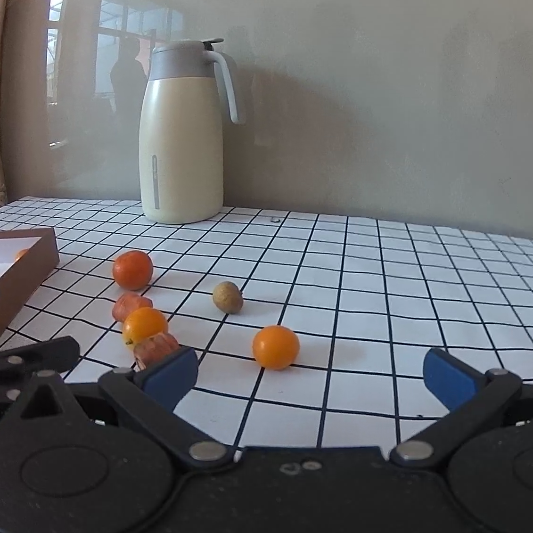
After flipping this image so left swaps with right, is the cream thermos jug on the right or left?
right
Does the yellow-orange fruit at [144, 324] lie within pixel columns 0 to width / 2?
yes
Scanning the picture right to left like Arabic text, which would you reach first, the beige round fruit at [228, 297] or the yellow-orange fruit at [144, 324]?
the beige round fruit
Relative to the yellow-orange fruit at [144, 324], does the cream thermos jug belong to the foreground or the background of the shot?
the background
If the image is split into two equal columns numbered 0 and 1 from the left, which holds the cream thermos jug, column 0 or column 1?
column 0
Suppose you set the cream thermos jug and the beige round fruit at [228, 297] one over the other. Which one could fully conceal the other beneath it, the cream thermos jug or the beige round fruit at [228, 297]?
the cream thermos jug
